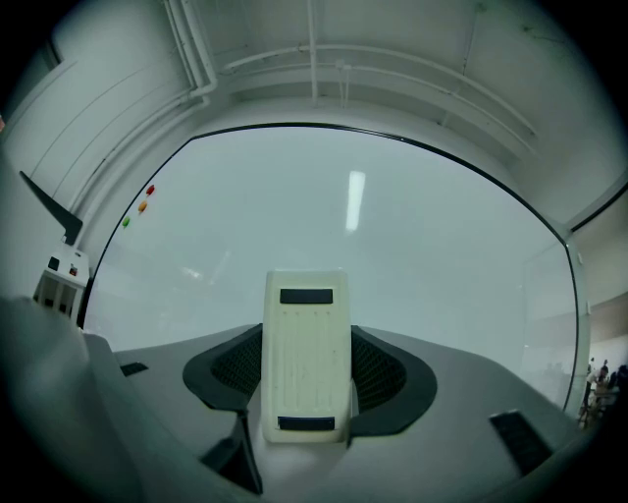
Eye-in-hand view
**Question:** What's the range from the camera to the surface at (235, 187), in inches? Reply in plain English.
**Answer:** The z-distance from the camera to the surface at (235, 187) is 7.3 inches.

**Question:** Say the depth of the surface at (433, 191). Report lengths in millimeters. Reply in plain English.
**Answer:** The camera is separated from the surface at (433, 191) by 149 millimeters.

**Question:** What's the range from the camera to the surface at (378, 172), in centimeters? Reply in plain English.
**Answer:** Looking through the camera, the surface at (378, 172) is about 16.8 centimeters away.

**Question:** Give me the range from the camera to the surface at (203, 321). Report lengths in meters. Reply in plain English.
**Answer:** The camera is separated from the surface at (203, 321) by 0.115 meters.

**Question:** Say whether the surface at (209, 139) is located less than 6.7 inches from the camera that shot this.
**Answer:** Nope.

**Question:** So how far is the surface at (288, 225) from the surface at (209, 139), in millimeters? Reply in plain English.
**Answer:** Measured in 3D, the distance from the surface at (288, 225) to the surface at (209, 139) is 427 millimeters.

